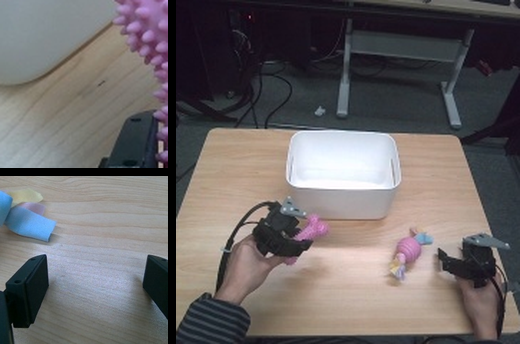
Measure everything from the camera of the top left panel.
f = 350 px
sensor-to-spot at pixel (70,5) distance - 17.7 cm.
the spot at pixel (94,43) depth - 22.5 cm.
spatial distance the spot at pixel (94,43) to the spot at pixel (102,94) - 3.4 cm.
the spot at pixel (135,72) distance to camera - 21.2 cm.
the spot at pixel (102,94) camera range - 21.0 cm.
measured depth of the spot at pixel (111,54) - 22.0 cm.
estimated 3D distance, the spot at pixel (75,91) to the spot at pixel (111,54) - 3.2 cm.
